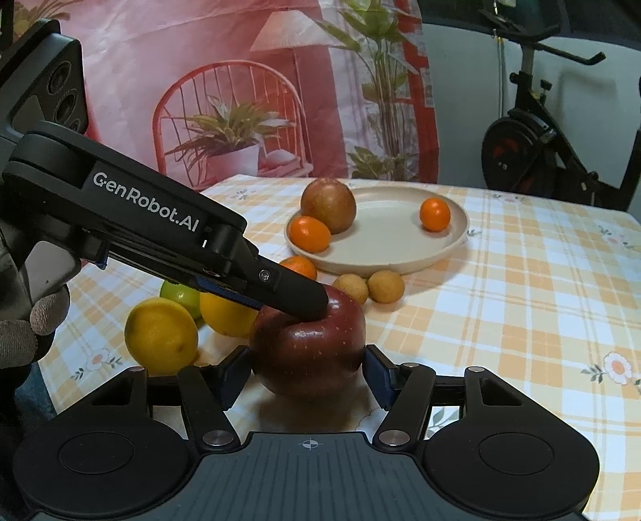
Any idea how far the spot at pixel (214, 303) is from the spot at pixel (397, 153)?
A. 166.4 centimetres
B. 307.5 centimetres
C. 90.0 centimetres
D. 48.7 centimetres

C

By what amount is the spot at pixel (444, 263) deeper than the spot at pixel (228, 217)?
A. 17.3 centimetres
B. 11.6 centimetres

A

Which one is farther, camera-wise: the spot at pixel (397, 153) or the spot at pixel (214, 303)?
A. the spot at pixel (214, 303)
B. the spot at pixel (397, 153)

B

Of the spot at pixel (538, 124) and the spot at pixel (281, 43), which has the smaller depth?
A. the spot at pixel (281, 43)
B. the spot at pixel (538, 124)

A

